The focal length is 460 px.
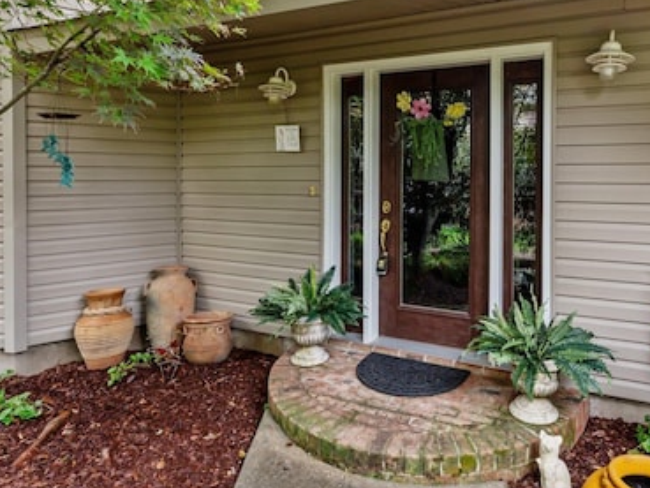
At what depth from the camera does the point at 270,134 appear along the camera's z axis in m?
4.07

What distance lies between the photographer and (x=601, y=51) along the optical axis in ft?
7.59

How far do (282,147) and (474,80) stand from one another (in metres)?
1.70

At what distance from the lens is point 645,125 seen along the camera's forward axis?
237cm

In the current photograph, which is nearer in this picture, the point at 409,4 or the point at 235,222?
the point at 409,4

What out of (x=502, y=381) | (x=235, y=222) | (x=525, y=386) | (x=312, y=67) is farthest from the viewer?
(x=235, y=222)

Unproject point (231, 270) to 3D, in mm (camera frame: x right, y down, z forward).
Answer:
(-791, 210, 4501)

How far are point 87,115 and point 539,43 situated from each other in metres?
3.75

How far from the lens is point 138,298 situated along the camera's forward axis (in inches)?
188

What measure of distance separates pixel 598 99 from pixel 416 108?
128cm

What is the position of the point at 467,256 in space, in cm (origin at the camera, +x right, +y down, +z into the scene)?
(105, 8, 322)

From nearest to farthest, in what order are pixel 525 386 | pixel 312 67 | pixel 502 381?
1. pixel 525 386
2. pixel 502 381
3. pixel 312 67

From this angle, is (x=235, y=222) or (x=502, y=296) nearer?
(x=502, y=296)

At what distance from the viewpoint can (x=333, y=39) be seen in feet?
11.7

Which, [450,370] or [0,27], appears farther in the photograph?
[0,27]

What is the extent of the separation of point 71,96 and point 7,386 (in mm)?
2325

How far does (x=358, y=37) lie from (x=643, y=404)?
10.5 feet

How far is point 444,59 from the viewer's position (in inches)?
121

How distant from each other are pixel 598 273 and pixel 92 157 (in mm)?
4172

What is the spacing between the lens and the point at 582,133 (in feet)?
8.50

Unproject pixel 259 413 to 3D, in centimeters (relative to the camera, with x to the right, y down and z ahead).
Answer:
(-38, 110, 333)

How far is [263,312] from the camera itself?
355 cm

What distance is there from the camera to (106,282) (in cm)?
462
